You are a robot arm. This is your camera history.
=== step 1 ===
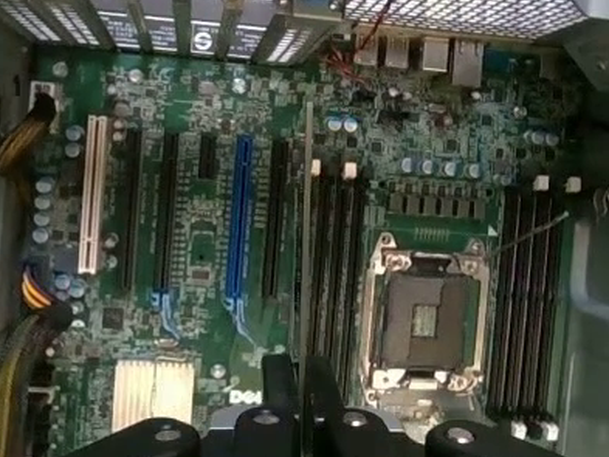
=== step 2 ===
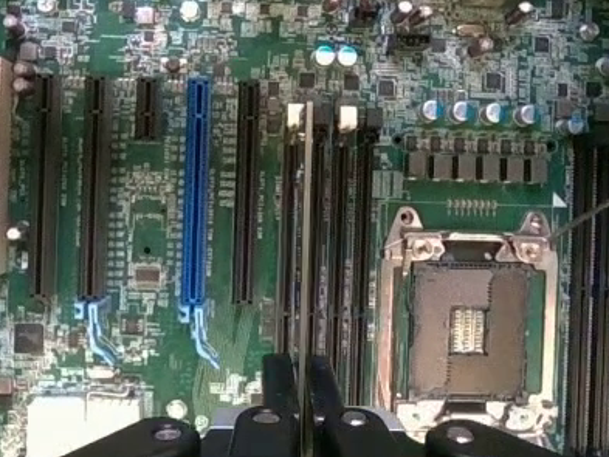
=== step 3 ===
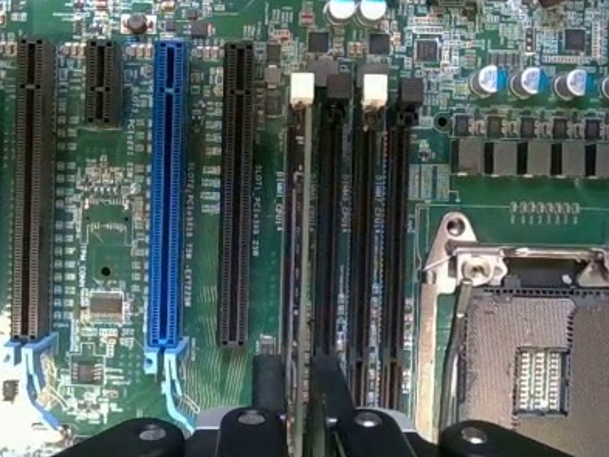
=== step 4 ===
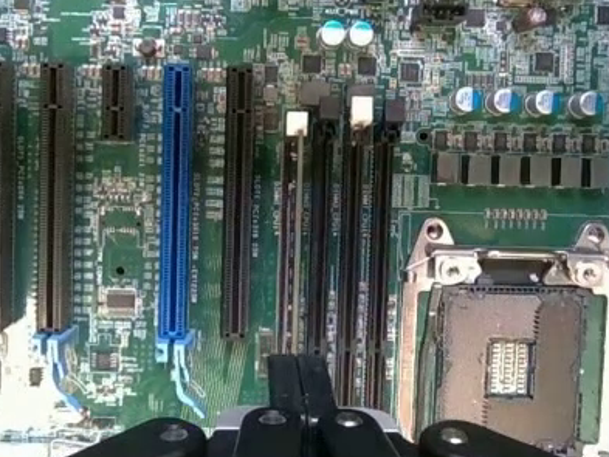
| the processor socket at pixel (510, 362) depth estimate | 21.9cm |
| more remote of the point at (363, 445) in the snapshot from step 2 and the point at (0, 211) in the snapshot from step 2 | The point at (0, 211) in the snapshot from step 2 |
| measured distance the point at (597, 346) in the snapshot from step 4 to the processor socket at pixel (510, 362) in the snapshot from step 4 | 3.1cm |
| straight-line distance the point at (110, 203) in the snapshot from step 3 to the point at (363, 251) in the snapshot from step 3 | 7.9cm |
